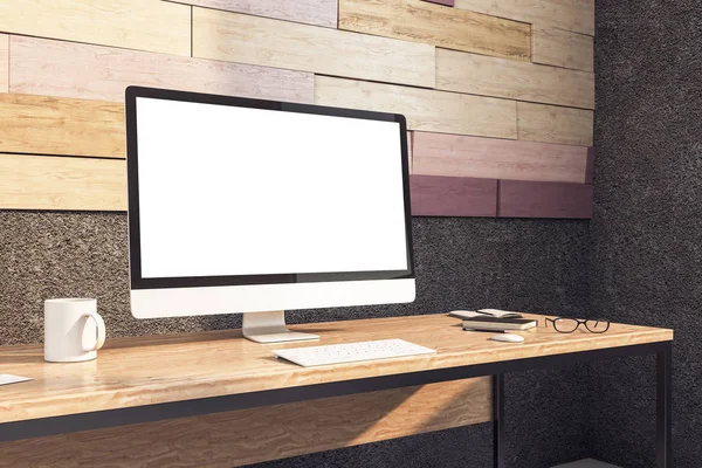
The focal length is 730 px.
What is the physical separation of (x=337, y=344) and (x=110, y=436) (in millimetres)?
589

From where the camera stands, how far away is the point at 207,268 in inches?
53.3

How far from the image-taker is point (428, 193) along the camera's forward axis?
214 centimetres

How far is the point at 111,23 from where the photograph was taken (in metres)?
1.67

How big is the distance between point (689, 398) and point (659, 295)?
0.32 metres

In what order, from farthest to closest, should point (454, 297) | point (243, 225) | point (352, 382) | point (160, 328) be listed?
point (454, 297) → point (160, 328) → point (243, 225) → point (352, 382)

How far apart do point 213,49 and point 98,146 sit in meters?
0.38

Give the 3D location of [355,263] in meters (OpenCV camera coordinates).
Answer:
(0.01, 0.06, 1.55)

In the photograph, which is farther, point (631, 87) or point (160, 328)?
point (631, 87)

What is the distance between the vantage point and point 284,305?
144cm

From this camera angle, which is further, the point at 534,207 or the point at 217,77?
the point at 534,207

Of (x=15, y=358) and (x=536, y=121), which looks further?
(x=536, y=121)

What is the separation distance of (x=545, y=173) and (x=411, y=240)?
3.04 feet

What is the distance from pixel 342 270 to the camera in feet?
5.01

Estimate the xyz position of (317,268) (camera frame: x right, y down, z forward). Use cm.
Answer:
(-7, 7, 149)

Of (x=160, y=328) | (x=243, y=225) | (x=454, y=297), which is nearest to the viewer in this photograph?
(x=243, y=225)

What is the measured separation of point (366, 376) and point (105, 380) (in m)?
0.40

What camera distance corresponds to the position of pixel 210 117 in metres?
1.41

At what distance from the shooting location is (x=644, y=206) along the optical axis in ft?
7.73

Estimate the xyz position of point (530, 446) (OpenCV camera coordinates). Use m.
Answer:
(0.58, 0.68, 2.36)

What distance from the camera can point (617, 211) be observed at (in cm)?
244

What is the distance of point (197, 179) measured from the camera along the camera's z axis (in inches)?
54.1

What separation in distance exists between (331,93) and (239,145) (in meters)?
0.61
